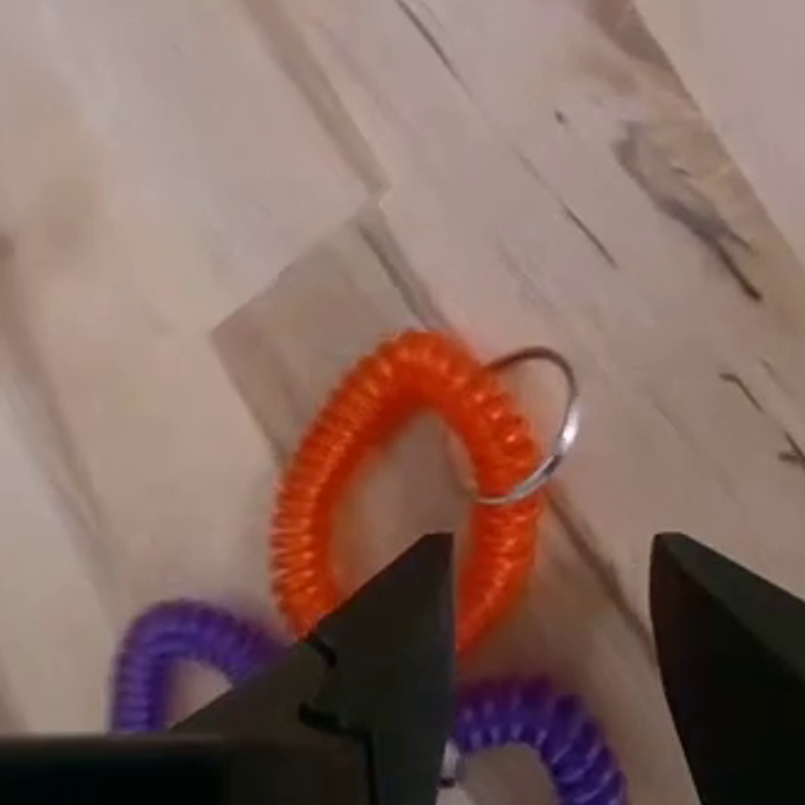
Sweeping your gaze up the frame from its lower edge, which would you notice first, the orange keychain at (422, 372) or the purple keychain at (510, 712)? the purple keychain
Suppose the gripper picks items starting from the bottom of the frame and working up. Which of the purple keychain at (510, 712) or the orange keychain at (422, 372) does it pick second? the orange keychain
